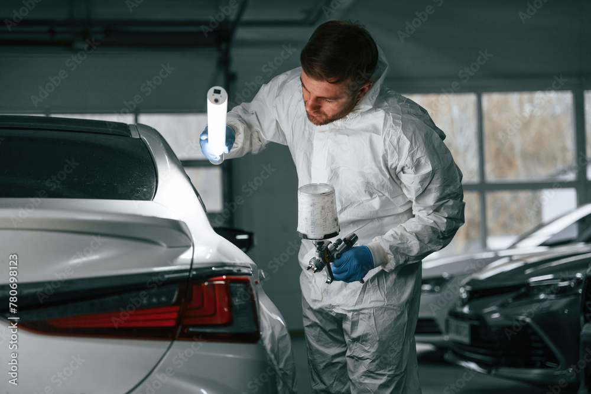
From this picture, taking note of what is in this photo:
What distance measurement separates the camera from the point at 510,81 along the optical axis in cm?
609

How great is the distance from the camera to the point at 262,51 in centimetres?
581

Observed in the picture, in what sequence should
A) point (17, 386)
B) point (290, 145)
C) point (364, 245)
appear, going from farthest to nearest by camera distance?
point (290, 145)
point (364, 245)
point (17, 386)

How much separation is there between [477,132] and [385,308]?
15.9ft

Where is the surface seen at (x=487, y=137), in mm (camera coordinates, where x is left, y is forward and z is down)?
(-2144, 6047, -661)

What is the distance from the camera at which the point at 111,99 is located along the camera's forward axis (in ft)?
18.7

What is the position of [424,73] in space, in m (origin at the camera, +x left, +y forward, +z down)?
(-1.43, 6.01, -1.37)

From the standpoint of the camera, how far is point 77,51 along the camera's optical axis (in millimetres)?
5719

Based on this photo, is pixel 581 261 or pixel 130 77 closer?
pixel 581 261

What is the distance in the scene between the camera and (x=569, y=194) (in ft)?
20.3

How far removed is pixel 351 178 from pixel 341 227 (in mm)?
161

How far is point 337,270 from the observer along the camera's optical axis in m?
1.48

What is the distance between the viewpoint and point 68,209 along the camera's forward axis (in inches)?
37.9

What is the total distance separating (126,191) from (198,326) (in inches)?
13.4

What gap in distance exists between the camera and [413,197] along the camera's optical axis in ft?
5.26

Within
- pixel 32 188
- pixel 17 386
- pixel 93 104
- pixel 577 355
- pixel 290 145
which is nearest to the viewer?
pixel 17 386

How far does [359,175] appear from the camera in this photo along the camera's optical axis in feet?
5.32

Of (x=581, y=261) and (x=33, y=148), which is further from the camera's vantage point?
(x=581, y=261)

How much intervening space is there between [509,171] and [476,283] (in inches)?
133

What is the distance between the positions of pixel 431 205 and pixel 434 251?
5.6 inches

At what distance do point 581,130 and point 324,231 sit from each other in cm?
579

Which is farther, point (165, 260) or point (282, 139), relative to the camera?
point (282, 139)

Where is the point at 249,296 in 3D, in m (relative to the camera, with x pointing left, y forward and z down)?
(0.09, 1.10, 0.20)
